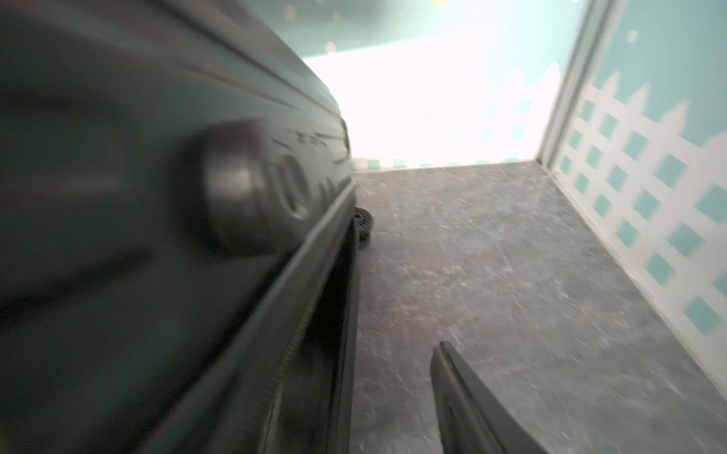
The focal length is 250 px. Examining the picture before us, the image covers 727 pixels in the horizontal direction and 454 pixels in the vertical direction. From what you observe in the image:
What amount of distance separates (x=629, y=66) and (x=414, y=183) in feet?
1.12

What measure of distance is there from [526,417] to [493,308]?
105 millimetres

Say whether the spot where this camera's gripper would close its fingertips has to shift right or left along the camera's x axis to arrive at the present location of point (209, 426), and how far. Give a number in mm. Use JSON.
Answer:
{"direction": "left", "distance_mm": 35}

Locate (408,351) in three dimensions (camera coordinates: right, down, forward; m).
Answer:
(0.057, 0.139, 0.291)

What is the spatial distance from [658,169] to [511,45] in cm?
27.7

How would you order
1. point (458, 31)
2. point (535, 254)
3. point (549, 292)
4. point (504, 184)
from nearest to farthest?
point (549, 292), point (535, 254), point (458, 31), point (504, 184)

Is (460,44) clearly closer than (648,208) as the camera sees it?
No

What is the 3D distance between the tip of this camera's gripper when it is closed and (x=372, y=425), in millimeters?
203

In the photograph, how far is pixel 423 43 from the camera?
453mm

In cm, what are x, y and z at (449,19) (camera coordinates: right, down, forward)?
(15.4, -31.7, 42.9)

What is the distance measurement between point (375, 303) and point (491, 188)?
0.31 m

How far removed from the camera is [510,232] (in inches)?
15.66

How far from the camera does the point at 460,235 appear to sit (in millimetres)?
407

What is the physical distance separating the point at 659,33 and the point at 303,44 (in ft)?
1.69

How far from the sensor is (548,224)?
39.8cm

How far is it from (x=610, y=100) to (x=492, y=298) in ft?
1.16

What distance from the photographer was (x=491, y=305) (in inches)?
12.47

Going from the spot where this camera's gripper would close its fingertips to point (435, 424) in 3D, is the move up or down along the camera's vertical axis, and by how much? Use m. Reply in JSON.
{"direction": "down", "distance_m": 0.129}

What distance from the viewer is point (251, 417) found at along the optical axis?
0.07 m

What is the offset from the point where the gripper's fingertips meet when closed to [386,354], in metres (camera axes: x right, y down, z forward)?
(0.031, 0.092, 0.197)

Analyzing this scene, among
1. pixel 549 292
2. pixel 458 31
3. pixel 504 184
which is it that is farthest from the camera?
pixel 504 184

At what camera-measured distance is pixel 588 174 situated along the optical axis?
0.44 metres

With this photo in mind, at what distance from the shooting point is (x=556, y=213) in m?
0.41

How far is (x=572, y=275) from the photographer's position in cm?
33.0

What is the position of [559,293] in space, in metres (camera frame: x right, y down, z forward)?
(0.250, 0.084, 0.316)

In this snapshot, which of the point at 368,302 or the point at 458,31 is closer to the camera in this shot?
the point at 368,302

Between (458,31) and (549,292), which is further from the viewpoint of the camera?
(458,31)
